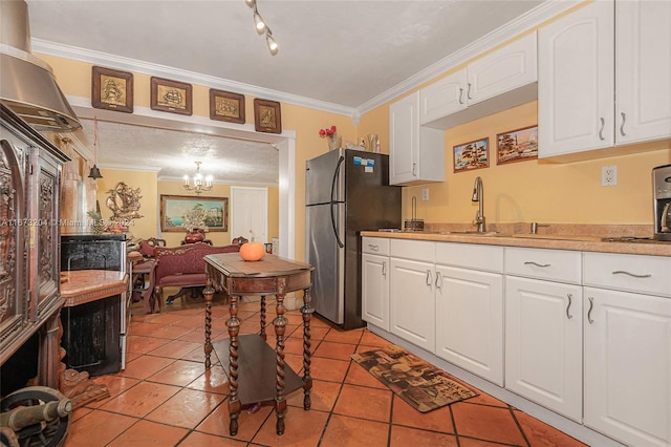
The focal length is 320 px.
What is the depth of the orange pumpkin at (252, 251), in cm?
185.4
